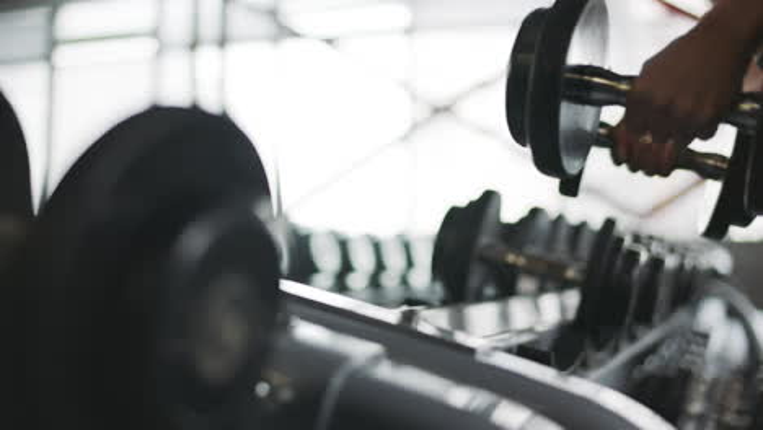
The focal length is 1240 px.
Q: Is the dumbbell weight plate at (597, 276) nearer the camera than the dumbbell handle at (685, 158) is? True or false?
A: false
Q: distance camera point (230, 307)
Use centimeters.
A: It's 87.6 centimeters away.
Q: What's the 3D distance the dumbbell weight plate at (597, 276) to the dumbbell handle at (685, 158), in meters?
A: I'd say 0.675 meters.
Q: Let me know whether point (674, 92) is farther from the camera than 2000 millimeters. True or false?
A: false
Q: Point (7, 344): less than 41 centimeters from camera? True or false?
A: false
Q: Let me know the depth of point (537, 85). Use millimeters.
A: Approximately 1103 millimeters.
